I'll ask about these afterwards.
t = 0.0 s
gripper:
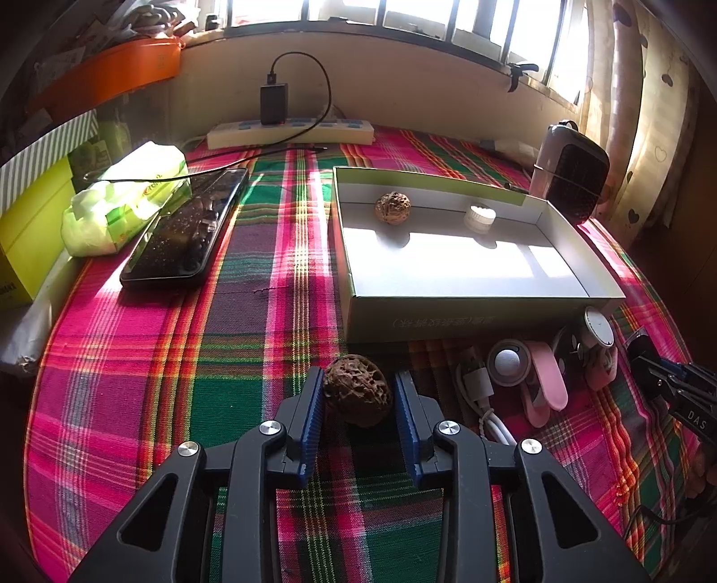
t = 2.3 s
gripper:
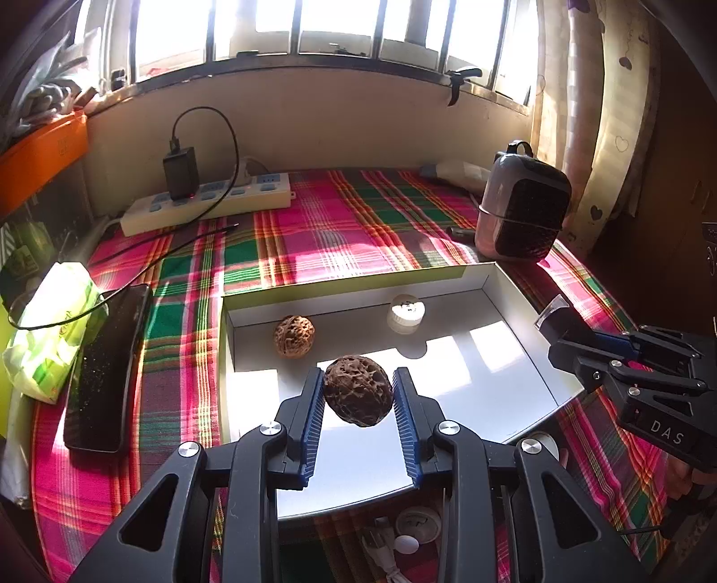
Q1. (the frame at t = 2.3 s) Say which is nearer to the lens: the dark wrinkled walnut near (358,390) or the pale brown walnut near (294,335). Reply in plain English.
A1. The dark wrinkled walnut is nearer.

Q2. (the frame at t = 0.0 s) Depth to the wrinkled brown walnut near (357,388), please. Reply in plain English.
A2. Maybe 102 mm.

